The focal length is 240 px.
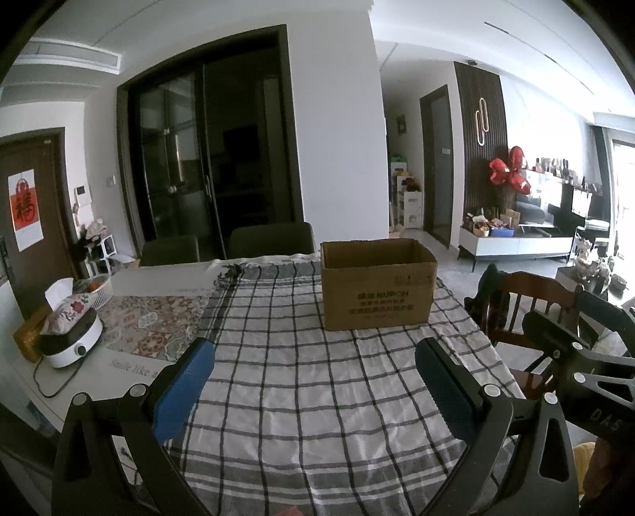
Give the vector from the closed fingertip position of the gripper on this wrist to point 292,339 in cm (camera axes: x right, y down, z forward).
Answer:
(-4.7, 11.1, 37.0)

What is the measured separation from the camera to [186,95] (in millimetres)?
1359

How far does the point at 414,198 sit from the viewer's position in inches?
136.33

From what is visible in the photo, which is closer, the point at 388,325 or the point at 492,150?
the point at 388,325

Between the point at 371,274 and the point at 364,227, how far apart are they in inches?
50.99

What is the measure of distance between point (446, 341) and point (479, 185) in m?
2.567

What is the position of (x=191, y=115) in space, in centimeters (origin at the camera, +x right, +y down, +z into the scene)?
(-95.6, -120.1, 144.0)

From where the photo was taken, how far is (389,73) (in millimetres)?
2443

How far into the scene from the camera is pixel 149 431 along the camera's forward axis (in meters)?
0.049

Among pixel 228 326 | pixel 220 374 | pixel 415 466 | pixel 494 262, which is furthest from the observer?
pixel 494 262

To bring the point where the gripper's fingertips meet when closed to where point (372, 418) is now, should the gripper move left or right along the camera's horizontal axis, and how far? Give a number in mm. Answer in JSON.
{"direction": "right", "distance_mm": 87}

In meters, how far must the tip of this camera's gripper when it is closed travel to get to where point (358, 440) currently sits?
0.257

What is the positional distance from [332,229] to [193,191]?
1137 millimetres

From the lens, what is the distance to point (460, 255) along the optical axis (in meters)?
2.452

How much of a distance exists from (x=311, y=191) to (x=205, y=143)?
920 mm

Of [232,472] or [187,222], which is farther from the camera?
[187,222]

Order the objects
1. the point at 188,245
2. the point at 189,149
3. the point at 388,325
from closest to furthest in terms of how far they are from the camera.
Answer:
the point at 388,325, the point at 188,245, the point at 189,149

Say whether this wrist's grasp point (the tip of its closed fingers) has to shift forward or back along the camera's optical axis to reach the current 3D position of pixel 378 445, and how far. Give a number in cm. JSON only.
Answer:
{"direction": "forward", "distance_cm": 13.4}

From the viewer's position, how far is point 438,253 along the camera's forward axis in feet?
8.786

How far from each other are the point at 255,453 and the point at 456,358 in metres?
0.378

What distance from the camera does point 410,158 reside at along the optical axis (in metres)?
3.656

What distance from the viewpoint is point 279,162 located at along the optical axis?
163.5 centimetres

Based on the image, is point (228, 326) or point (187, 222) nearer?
point (228, 326)

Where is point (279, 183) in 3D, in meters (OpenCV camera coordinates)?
(-0.260, -0.638, 1.706)

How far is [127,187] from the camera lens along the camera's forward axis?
1.575 metres

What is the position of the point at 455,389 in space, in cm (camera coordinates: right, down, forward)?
(5.1, 4.3, 7.0)

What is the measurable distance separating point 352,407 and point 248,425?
0.538ft
